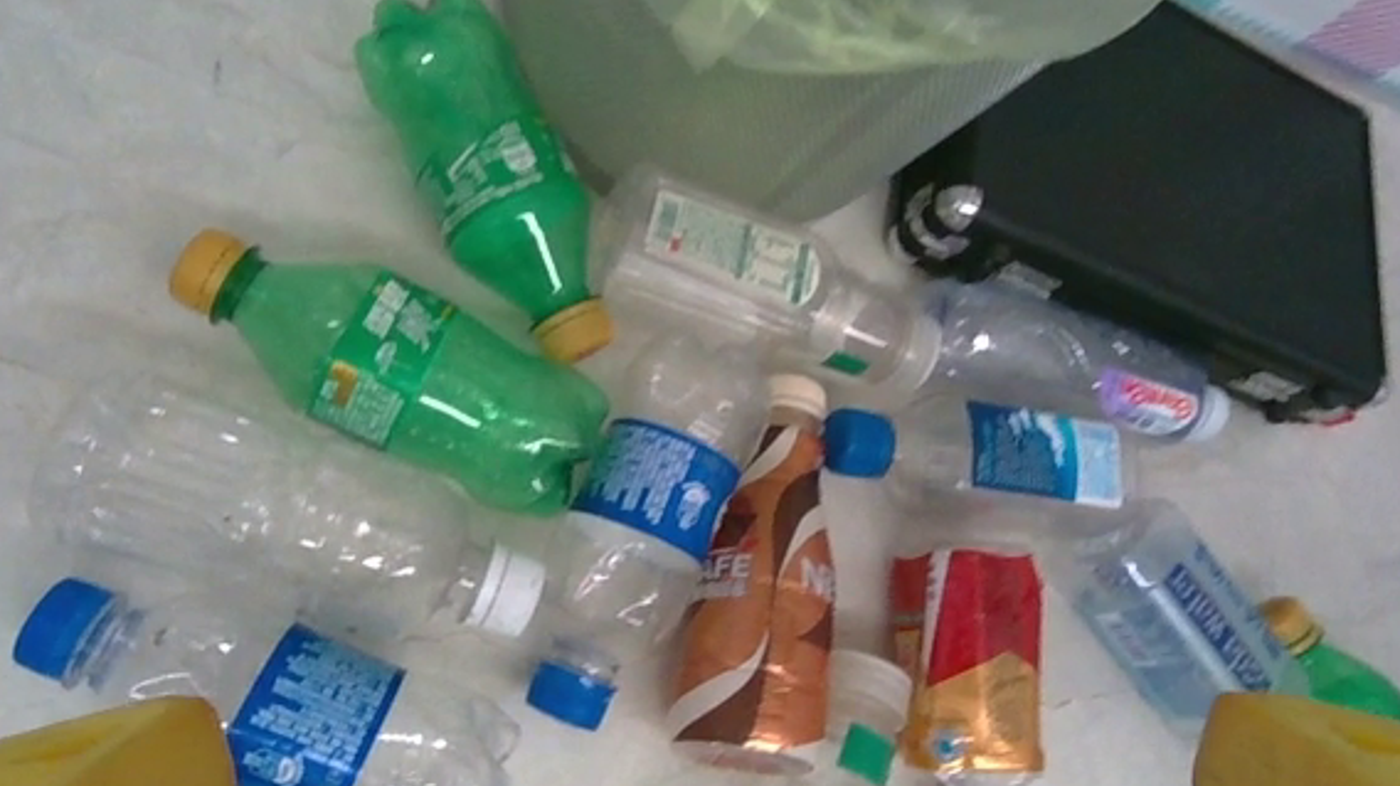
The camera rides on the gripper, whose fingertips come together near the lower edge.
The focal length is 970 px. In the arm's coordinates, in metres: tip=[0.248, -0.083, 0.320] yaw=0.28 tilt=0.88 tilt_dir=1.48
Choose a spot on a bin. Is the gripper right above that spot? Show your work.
Bin: at (743, 11)
Going straight down, the gripper lands at: (393, 733)
Error right in the image ≈ 0.066 m
Error up in the image ≈ 0.205 m
Image right, in the arm's axes = (cos(yaw), sin(yaw)) = (cos(0.28), sin(0.28)) = (0.961, 0.276)
Image up, in the arm's axes = (-sin(yaw), cos(yaw)) = (-0.276, 0.961)
Move = error right × image right + error up × image up = 0.066 × (0.961, 0.276) + 0.205 × (-0.276, 0.961) = (0.007, 0.215) m
Goal = tip + move = (0.248, -0.083) + (0.007, 0.215) = (0.255, 0.132) m
Distance to move = √(0.007² + 0.215²) = 0.215 m
Lined up (within 0.02 m)? 0.215 ≥ 0.02, so no
